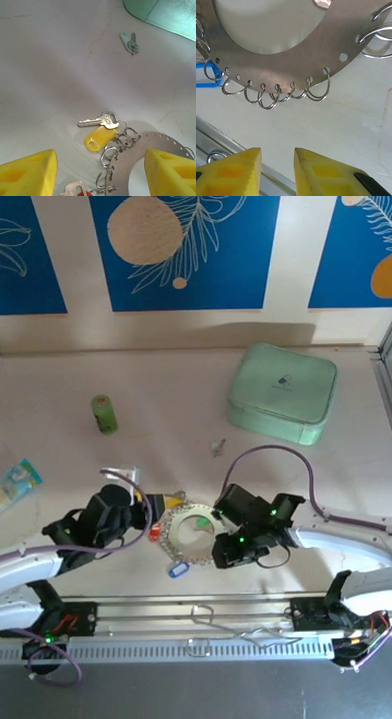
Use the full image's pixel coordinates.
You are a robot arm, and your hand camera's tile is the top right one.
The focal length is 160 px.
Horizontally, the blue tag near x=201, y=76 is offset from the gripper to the left.
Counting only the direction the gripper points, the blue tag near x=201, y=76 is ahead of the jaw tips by 0.073 m.
